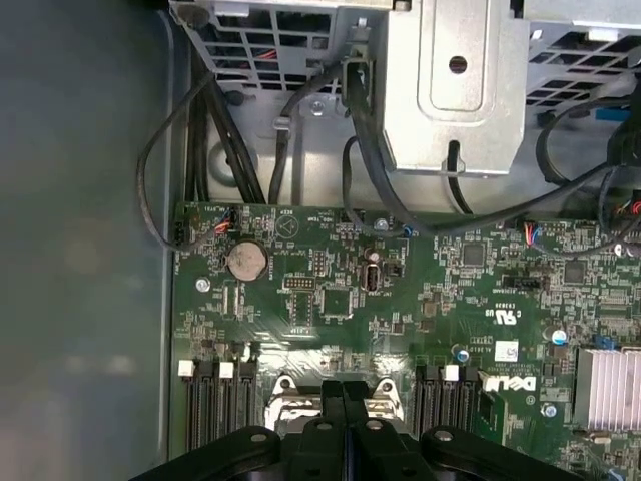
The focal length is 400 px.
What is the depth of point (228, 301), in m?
0.217
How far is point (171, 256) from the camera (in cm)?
21.5
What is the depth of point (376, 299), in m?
0.219
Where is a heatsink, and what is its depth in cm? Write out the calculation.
Position in the image: (610, 385)
Edge pixels: (606, 350), (606, 430)
Apparent size = 430 - 350 = 80 px
True size ≈ 4.6 cm
Depth = focal length * true size / apparent size = 400 * 4.6 / 80 = 23.0 cm
